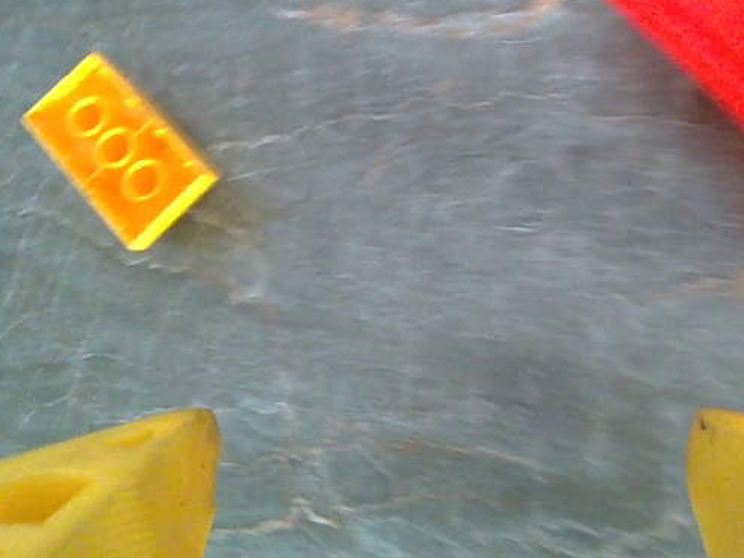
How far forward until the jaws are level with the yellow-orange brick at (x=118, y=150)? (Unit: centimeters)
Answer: 10.9 cm
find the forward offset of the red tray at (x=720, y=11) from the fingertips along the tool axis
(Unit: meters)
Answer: 0.090 m
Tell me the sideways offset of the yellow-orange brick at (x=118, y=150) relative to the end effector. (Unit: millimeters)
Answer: 107 mm left
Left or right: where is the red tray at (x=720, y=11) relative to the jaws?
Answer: Right
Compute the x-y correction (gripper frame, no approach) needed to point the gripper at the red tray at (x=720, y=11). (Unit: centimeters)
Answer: 6.8 cm right, 5.4 cm up
